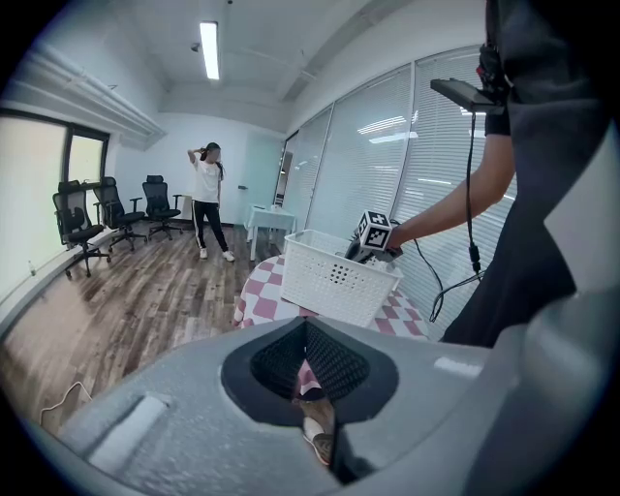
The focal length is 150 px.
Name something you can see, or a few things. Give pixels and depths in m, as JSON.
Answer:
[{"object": "standing person", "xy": [206, 199], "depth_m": 1.591}]

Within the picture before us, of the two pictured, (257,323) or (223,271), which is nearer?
(257,323)

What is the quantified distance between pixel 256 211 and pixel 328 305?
176.6cm

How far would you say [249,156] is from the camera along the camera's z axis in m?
2.931

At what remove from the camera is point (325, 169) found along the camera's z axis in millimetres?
1558

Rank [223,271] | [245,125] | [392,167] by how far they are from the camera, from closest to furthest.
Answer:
[392,167] < [223,271] < [245,125]

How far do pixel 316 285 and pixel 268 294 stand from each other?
0.181 metres

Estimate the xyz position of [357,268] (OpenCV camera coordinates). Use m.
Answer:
(0.129, 0.058, 0.362)

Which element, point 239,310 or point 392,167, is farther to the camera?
point 392,167

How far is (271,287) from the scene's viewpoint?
0.531m

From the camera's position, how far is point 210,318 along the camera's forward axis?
1.021 meters

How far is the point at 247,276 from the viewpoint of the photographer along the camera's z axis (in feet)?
5.680

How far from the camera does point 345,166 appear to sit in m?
1.251

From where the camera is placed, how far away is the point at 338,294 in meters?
0.401

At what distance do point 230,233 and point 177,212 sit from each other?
3.720ft

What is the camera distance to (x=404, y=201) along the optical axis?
77.6cm

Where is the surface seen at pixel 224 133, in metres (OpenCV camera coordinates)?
(-1.840, -2.499, 2.498)

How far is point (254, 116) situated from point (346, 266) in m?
4.010
